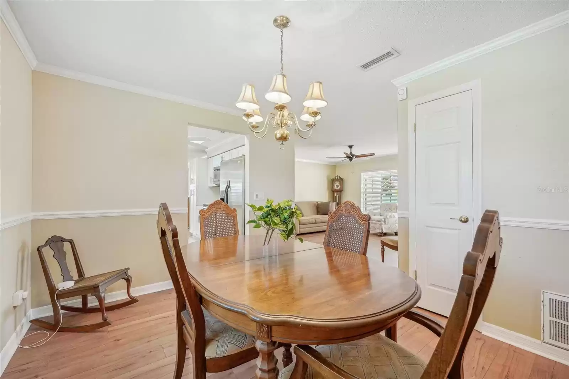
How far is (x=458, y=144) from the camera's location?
7.43 feet

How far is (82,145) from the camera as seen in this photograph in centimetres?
263

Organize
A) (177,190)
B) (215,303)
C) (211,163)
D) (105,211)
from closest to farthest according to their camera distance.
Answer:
(215,303), (105,211), (177,190), (211,163)

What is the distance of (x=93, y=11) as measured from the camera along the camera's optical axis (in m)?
1.70

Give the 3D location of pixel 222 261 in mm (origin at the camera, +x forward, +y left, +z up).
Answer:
(1573, 387, -449)

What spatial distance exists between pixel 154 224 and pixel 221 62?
6.63ft

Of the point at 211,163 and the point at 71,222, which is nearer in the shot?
the point at 71,222

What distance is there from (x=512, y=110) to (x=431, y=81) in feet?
2.45

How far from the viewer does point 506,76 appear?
2.02 m

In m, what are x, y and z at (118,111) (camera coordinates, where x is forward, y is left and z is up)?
(2.83, 1.86, 0.87)

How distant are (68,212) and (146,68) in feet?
5.38

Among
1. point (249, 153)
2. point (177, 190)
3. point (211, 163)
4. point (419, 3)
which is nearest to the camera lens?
point (419, 3)

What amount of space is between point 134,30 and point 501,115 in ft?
9.65

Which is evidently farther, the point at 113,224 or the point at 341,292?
the point at 113,224

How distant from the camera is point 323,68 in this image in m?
2.44

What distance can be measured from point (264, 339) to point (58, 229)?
2687mm

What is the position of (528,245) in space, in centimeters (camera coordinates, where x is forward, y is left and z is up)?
(191, -184, -42)

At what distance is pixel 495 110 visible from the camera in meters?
2.07

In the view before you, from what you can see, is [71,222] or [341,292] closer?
[341,292]

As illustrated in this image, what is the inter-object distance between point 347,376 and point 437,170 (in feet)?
7.08

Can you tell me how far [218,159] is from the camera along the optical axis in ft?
19.5

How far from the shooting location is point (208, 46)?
6.83 feet

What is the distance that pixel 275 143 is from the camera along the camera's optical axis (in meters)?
4.20
